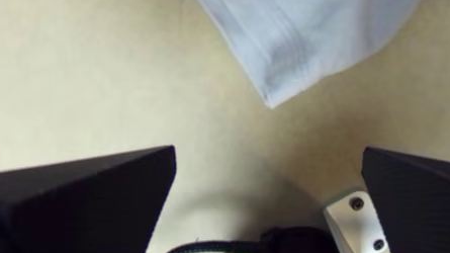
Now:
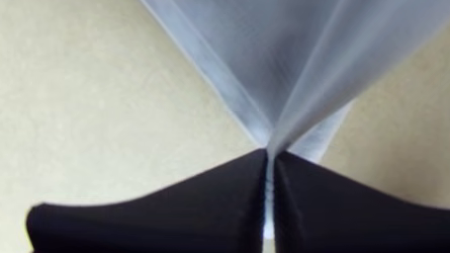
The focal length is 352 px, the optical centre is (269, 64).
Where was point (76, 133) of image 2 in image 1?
[71, 20]
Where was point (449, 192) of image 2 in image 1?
[395, 129]
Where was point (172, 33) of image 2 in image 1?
out of view
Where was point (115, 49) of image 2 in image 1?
out of view
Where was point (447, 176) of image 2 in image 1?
[393, 111]
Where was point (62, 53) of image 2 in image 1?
out of view
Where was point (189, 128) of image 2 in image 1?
[164, 22]
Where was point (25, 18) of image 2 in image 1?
out of view
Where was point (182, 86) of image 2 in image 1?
out of view
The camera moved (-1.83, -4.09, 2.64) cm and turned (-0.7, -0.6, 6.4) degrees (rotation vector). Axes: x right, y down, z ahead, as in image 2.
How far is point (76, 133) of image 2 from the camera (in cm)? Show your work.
Match in image 1: (71, 20)
Lens distortion: too large to triangulate
Depth ≈ 12.7 cm
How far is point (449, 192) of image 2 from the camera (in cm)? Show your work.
Match in image 1: (395, 129)
Lens distortion: too large to triangulate
Depth ≈ 15.6 cm
